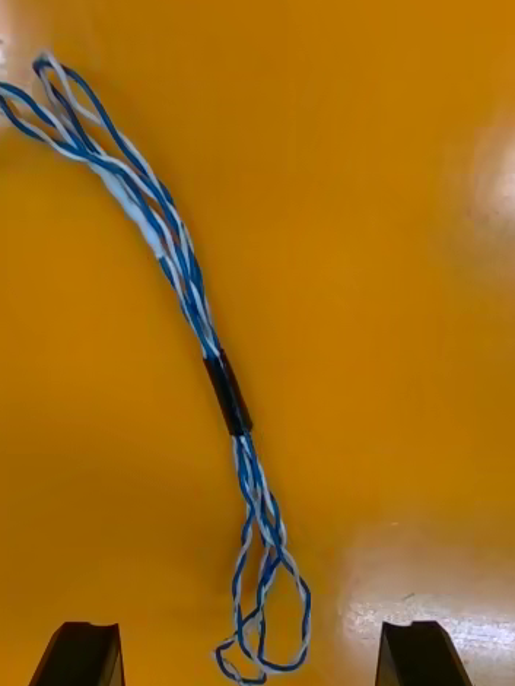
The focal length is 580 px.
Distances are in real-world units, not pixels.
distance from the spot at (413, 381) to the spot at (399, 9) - 0.076 m
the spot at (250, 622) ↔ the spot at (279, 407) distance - 0.060 m
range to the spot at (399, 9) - 0.110 m
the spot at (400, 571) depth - 0.148 m
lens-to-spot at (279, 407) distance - 0.133 m
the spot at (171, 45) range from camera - 0.109 m
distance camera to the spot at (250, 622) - 0.147 m
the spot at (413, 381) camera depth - 0.132 m
